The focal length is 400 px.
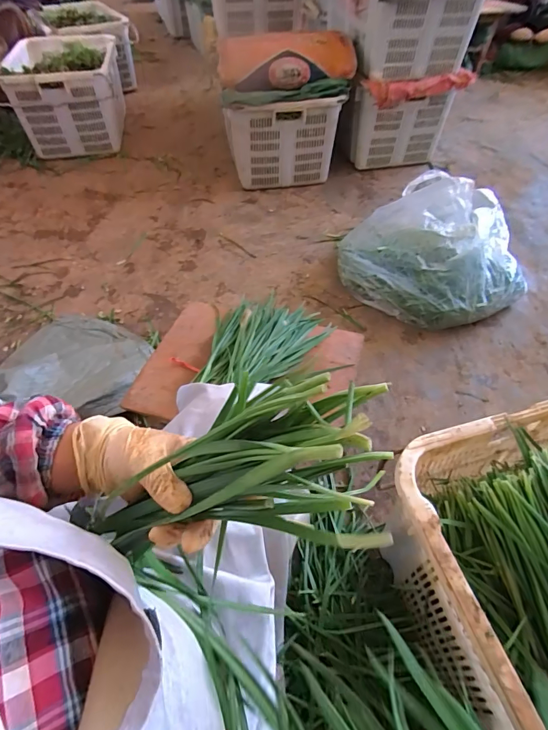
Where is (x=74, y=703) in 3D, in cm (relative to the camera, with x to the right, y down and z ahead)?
(-10.1, 17.2, 20.1)

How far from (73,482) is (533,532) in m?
0.55

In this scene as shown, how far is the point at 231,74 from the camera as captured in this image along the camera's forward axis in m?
1.40

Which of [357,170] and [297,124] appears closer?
[297,124]

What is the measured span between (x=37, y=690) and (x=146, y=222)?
4.937 feet

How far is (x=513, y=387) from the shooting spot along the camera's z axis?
1.03 metres

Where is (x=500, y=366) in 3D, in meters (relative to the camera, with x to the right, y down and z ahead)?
(0.618, 0.005, 1.078)

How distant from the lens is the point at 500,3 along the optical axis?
6.367 ft

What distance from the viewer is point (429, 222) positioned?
43.31 inches

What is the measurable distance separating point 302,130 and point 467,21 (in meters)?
0.62

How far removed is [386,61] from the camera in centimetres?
140.4

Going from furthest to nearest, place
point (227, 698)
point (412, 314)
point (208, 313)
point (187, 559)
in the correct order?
point (412, 314)
point (208, 313)
point (187, 559)
point (227, 698)

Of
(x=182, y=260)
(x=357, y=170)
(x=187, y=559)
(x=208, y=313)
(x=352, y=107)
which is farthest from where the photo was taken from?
(x=357, y=170)

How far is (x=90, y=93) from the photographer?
1.56m

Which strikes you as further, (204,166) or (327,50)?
(204,166)

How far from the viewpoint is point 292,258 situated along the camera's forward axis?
1357mm

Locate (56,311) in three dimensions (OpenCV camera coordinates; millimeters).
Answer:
(-650, -160, 1179)

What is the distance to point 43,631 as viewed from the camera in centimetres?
21.5

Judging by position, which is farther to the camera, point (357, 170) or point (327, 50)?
point (357, 170)

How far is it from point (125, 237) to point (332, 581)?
131.1 centimetres

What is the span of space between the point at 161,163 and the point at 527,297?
152.0 centimetres

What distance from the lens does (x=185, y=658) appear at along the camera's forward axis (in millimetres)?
332

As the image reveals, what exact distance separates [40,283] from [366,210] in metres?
1.20
